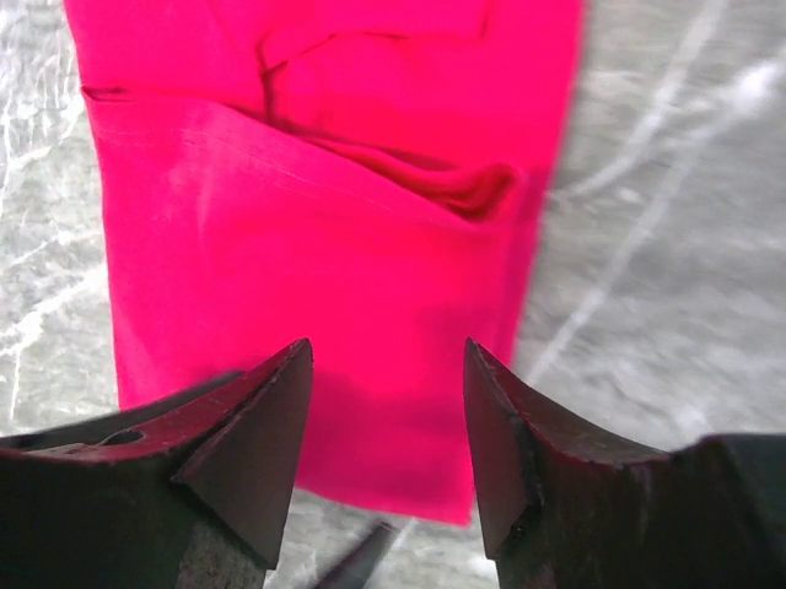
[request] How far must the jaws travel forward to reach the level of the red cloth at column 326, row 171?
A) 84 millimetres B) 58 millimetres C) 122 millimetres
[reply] A)
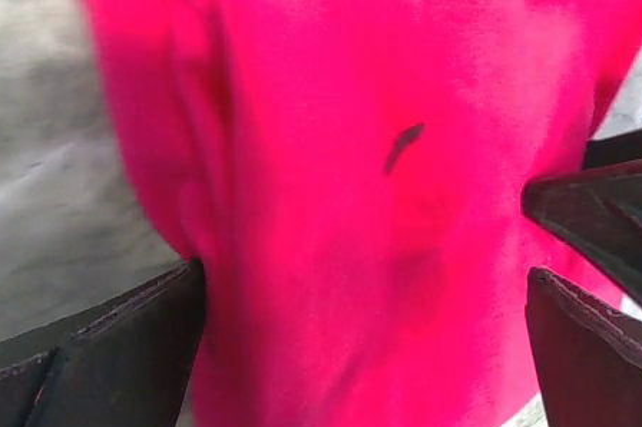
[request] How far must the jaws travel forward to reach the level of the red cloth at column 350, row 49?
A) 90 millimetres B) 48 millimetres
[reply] B)
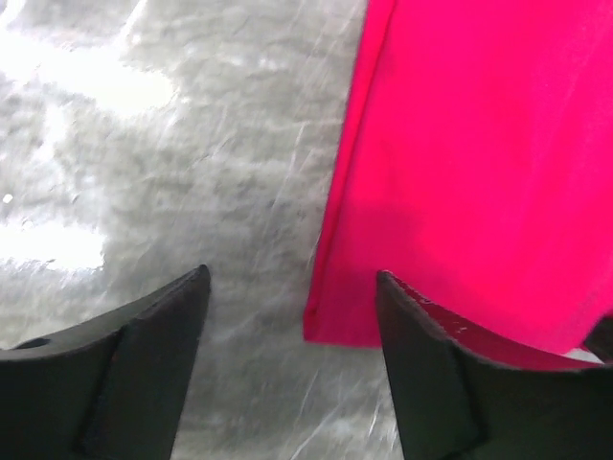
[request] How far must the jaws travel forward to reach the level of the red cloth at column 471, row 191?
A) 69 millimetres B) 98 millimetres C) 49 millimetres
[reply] C)
